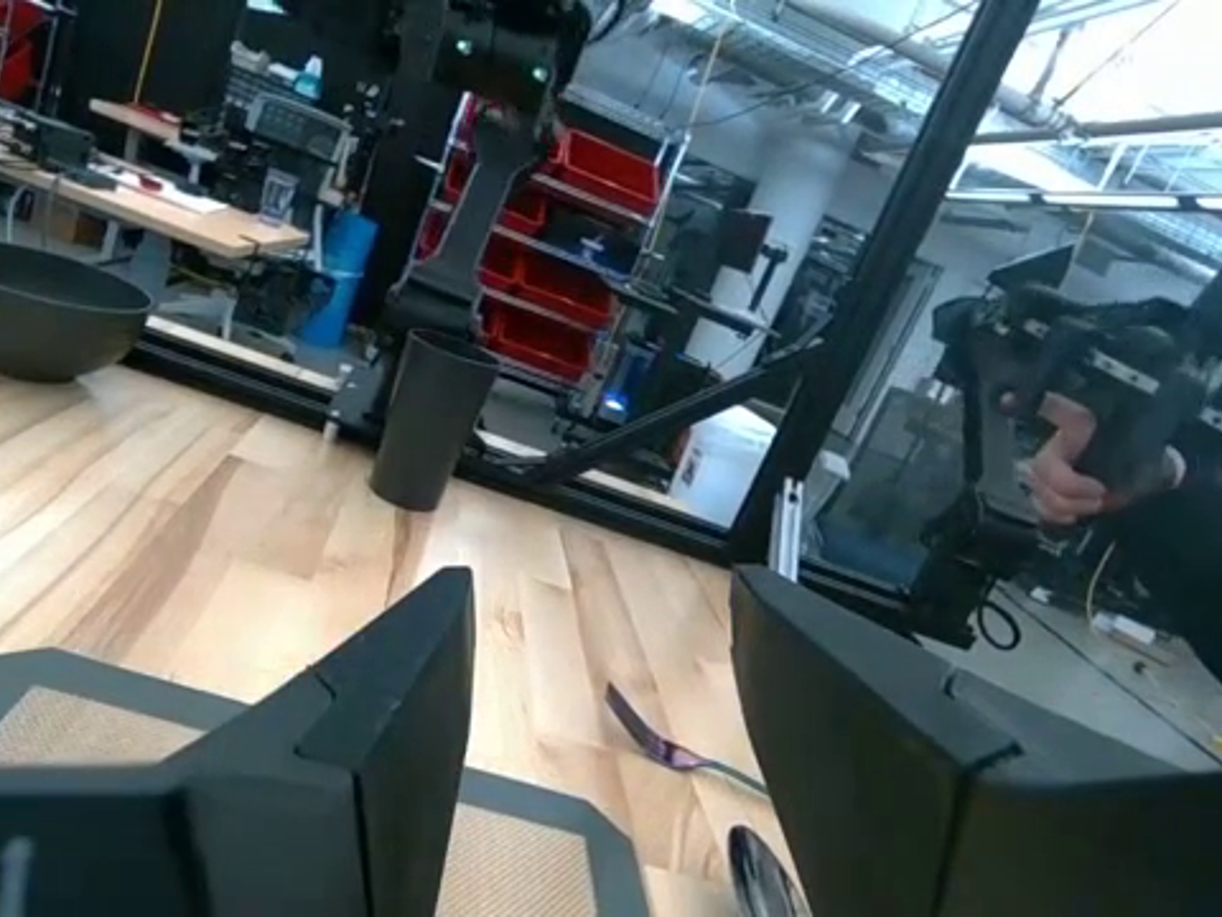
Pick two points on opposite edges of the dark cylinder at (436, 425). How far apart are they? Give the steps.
Actual size ≈ 6.4 cm
Edge pixels: (391, 406), (466, 438)
Apparent size = √((466 − 391)² + (438 − 406)²) = 82 px
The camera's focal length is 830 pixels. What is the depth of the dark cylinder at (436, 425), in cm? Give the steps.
Depth = focal length × actual size / apparent size = 830 × 6.4 / 82 = 64.8 cm
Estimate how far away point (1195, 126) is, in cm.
425.4
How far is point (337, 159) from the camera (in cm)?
375.9
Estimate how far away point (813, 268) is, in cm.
448.9
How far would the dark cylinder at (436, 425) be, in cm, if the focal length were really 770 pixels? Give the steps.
Depth = focal length × actual size / apparent size = 770 × 6.4 / 82 = 60.1 cm
